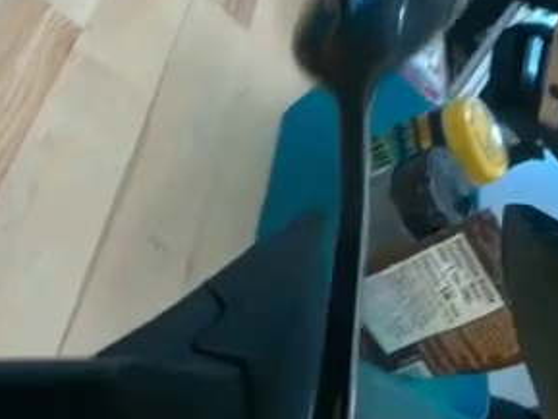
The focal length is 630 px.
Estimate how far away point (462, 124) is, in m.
0.325
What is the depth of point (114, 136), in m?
0.283
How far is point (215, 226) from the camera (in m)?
0.311
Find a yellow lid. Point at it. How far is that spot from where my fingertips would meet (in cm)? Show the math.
Where the fingertips would meet: at (425, 235), depth ~ 11.0 cm
Yellow lid: at (472, 130), depth ~ 32.5 cm
Forward = object depth - fingertip depth = 32.5 - 11.0 = 21.5 cm
Right of the fingertips ~ 4.4 cm
Down from the fingertips ~ -1.7 cm
Straight-line distance = sqrt(forward**2 + right**2 + down**2) = sqrt(21.5**2 + 4.4**2 + (-1.7)**2) = 22.0 cm
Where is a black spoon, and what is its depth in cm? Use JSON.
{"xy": [390, 2], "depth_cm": 12.6}
